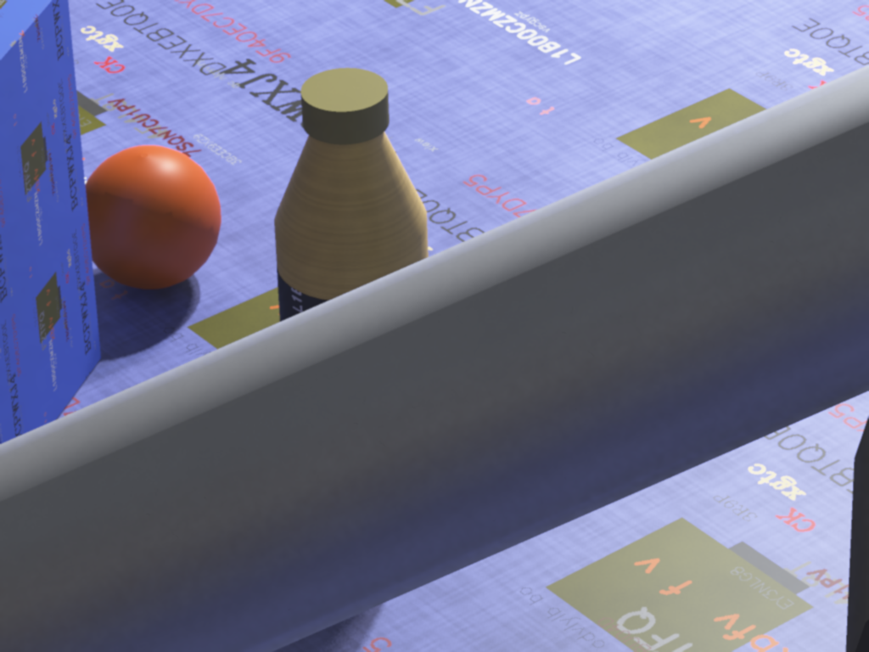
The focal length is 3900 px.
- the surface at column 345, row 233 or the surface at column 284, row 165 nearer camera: the surface at column 345, row 233
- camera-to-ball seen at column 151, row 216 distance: 1.5 m
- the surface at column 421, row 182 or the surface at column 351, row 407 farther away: the surface at column 421, row 182
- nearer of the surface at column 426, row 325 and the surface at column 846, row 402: the surface at column 426, row 325
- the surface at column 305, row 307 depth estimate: 1.4 m
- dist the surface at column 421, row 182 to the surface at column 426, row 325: 0.6 m
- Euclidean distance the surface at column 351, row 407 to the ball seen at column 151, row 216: 0.6 m
